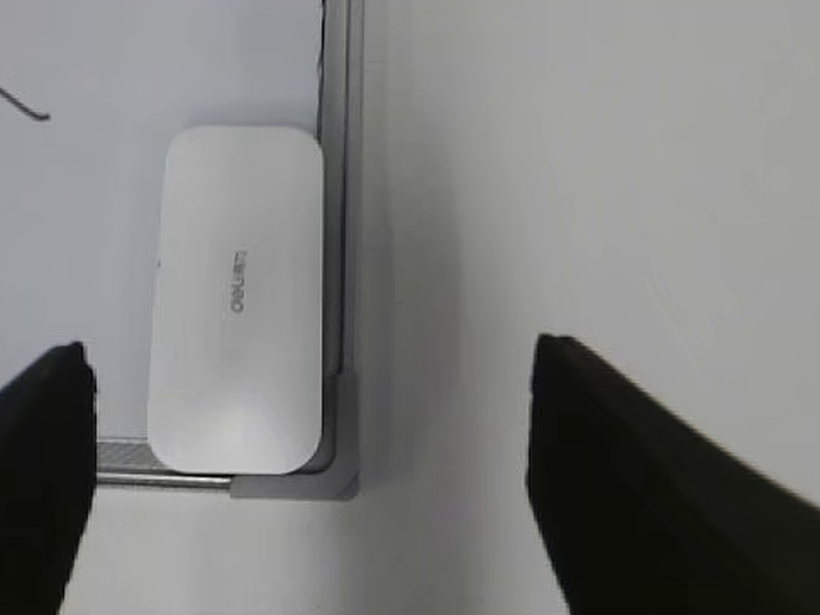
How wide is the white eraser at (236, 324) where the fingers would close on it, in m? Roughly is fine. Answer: 0.06m.
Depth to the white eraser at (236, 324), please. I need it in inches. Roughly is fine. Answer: 12in.
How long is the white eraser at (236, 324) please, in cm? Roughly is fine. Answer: 13cm.
